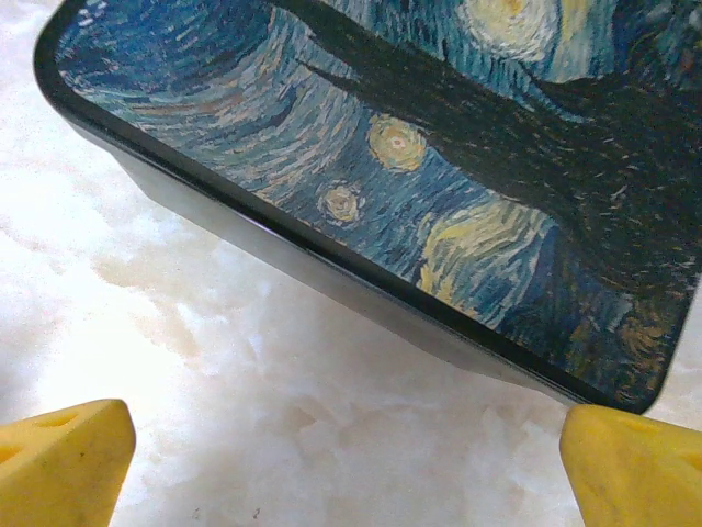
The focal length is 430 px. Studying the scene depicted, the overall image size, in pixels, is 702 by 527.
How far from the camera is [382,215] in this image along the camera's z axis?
0.352 ft

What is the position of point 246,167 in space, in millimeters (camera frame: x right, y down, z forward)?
(-23, -23, 100)

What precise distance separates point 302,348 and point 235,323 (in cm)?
3.0

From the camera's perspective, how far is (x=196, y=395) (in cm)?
17.2

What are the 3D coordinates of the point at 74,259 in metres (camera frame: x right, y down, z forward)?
(-0.105, -0.003, 0.167)

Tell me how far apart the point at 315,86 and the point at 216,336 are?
111mm

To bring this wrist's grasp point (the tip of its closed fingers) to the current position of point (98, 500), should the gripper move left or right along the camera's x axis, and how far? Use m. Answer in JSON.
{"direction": "left", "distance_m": 0.048}

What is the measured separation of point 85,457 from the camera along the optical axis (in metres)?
0.079

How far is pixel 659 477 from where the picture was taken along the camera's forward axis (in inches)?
2.62

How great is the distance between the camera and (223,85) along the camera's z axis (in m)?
0.101

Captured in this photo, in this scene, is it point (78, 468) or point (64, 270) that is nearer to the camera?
point (78, 468)

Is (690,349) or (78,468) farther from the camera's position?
(690,349)

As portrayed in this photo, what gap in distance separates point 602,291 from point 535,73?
0.065 metres

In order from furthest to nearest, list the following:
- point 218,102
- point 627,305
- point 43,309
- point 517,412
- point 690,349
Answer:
point 690,349 > point 517,412 > point 43,309 > point 627,305 > point 218,102

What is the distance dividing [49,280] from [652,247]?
0.681 ft

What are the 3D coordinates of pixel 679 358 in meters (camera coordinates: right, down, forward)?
(0.182, 0.049, 0.231)

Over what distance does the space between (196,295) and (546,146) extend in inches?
5.41

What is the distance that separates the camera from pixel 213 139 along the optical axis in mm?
99

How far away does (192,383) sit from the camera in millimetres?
173

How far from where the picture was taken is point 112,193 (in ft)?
0.565

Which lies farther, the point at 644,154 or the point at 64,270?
the point at 64,270

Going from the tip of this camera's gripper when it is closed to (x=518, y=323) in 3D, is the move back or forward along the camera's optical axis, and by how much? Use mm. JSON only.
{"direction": "forward", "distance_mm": 19}

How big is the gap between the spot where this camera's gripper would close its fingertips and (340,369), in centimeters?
9.4

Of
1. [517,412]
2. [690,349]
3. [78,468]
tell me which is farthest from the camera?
[690,349]

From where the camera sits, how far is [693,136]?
134 millimetres

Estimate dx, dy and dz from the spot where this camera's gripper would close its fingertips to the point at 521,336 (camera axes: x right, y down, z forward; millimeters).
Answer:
(46, -16, 19)

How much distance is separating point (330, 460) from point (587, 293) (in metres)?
0.122
